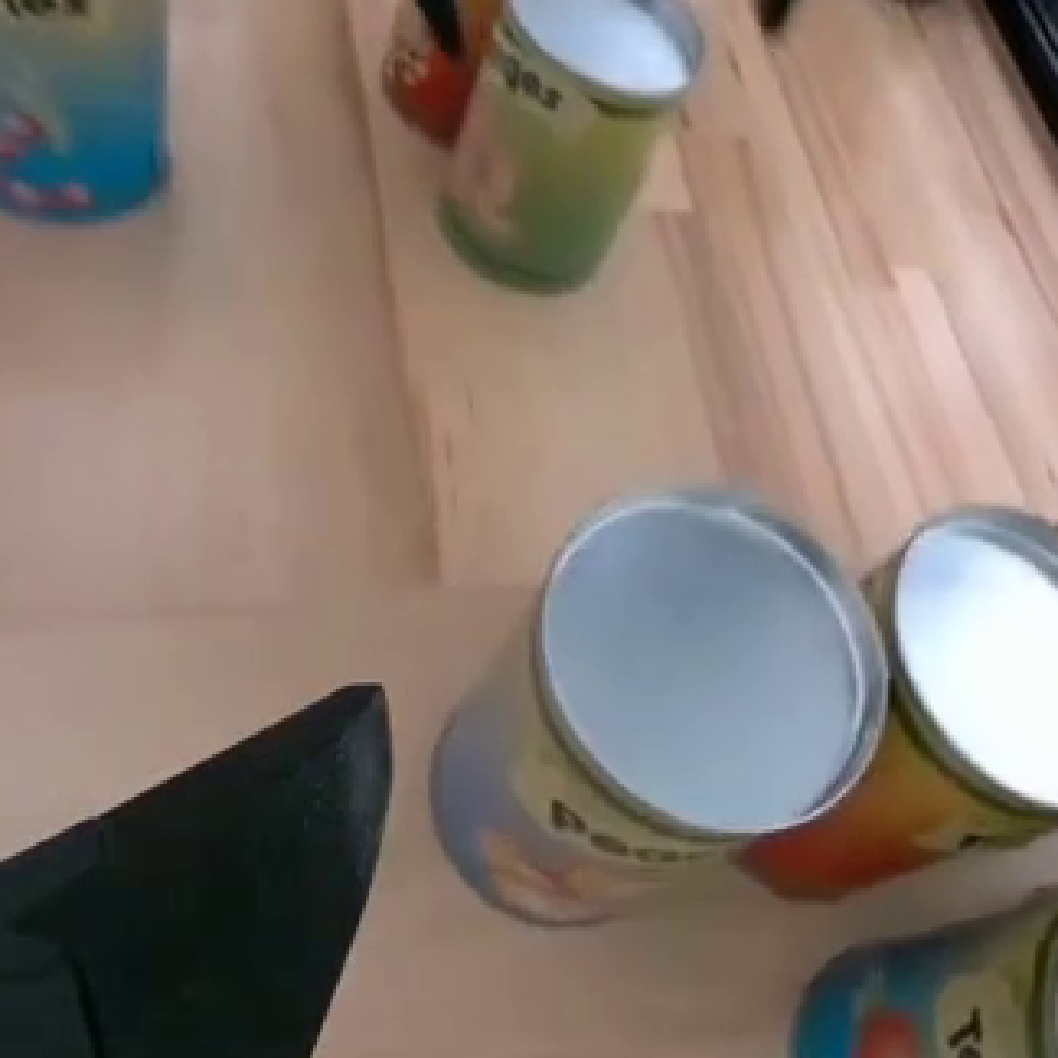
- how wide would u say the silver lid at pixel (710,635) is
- 6.6 centimeters.
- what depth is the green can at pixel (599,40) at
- 32.9 centimeters.
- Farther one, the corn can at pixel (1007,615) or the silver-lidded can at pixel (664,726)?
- The corn can.
